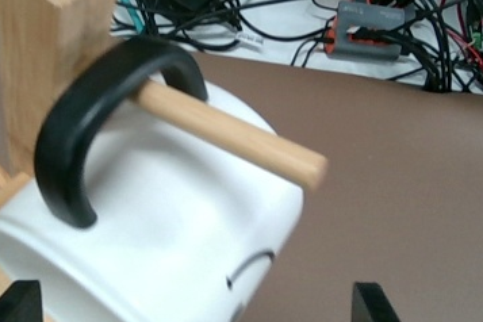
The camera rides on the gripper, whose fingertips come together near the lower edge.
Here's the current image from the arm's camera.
the white cup L/R of the jaws:
left
Own-frame vertical gripper shift toward the white cup:
up
